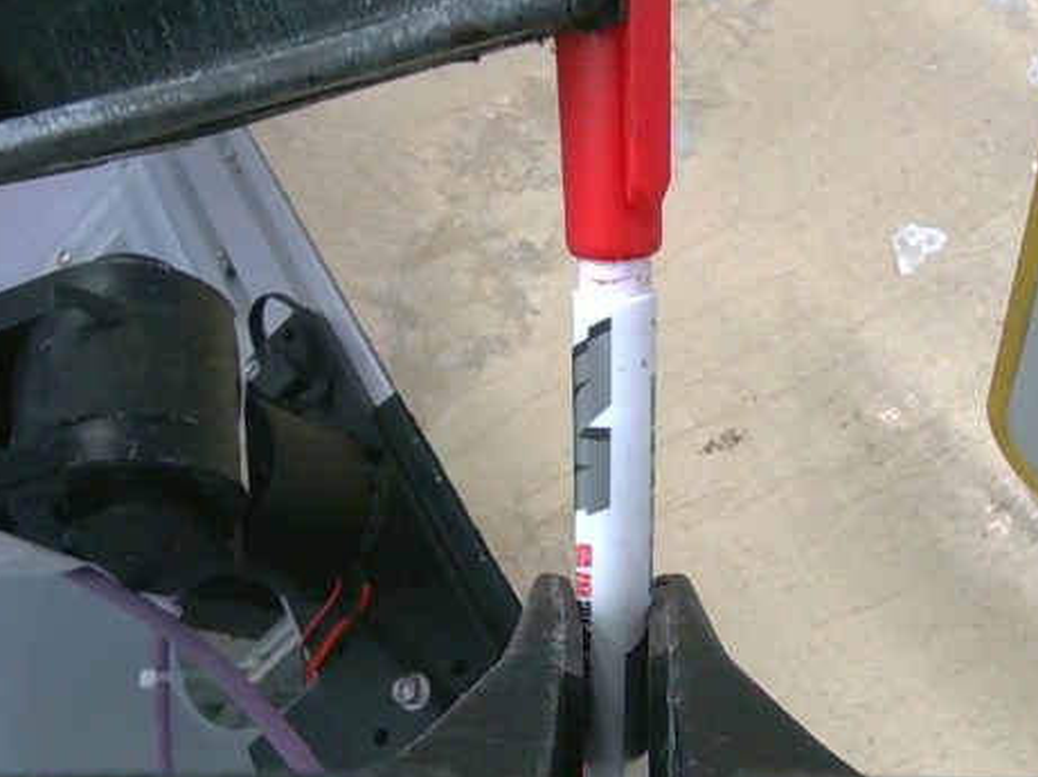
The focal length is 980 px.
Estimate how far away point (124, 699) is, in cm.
42.5
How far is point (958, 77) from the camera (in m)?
0.32
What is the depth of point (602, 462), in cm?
11.5
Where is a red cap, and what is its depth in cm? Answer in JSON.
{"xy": [615, 61], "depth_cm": 9.7}
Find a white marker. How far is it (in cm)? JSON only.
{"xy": [615, 300], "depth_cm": 10.8}
